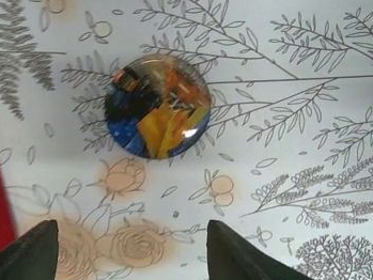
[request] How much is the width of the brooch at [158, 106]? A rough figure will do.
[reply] 4 cm.
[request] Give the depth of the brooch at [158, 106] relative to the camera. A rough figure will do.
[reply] 17 cm.
